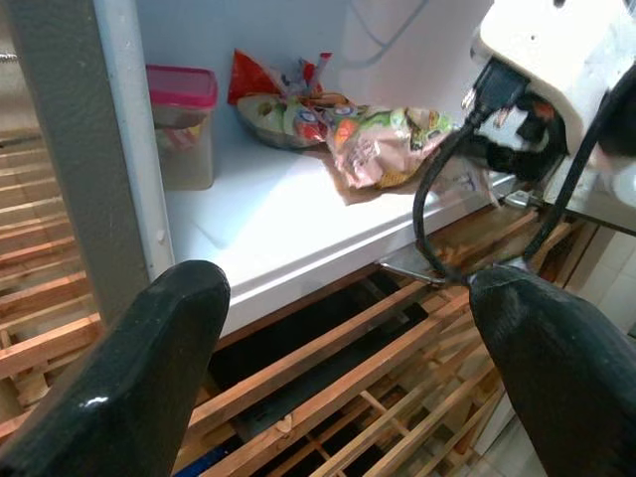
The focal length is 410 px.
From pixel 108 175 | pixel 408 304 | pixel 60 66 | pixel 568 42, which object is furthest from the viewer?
pixel 408 304

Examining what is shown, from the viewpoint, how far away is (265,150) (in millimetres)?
367

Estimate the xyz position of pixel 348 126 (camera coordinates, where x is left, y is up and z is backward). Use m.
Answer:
(-0.022, 0.094, -0.329)

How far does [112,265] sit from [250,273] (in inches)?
3.10

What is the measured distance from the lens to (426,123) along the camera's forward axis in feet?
0.97

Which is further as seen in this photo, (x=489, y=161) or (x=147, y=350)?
(x=489, y=161)

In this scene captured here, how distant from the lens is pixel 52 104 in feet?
0.40

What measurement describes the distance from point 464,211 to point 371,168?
0.12 metres

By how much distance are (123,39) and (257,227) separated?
0.16 meters

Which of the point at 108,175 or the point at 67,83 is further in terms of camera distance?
the point at 108,175

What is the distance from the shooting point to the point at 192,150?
0.910 feet

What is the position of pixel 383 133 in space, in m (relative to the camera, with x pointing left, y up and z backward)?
(-0.045, 0.079, -0.295)

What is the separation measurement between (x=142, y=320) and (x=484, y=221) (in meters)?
0.37

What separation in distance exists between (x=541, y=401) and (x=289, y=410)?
173 millimetres

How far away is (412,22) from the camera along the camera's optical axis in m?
0.43

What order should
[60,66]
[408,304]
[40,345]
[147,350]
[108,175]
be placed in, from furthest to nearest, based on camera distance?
[408,304], [40,345], [108,175], [60,66], [147,350]

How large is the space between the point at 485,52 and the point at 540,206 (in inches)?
10.85

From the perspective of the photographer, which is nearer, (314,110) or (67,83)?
(67,83)

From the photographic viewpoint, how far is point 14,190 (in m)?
0.36

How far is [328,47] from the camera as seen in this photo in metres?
0.43

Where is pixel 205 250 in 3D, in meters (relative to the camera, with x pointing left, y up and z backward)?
(0.070, -0.005, -0.241)

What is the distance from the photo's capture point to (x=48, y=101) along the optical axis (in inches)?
4.77

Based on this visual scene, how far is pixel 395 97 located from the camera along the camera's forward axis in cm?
47.1
